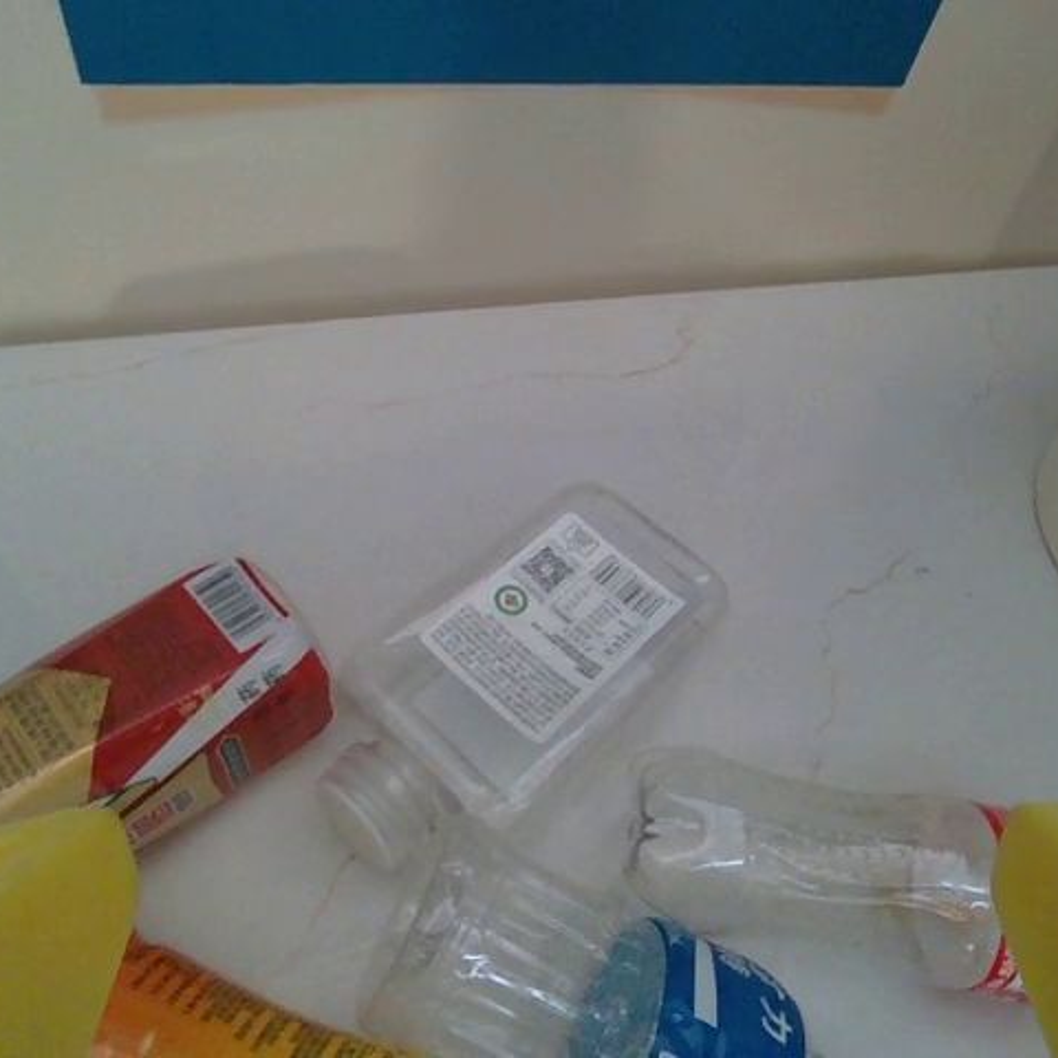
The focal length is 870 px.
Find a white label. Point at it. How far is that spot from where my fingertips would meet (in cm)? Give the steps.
Where the fingertips would meet: at (564, 850), depth ~ 9.4 cm
White label: at (541, 633), depth ~ 31.7 cm
Ahead = object depth - fingertip depth = 31.7 - 9.4 = 22.3 cm
Right of the fingertips ~ -0.5 cm
Down from the fingertips ~ 0.4 cm
Straight-line distance = sqrt(ahead**2 + right**2 + down**2) = sqrt(22.3**2 + (-0.5)**2 + 0.4**2) = 22.3 cm
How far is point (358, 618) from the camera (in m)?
0.366
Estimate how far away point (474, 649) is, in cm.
30.8
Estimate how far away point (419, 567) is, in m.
0.387
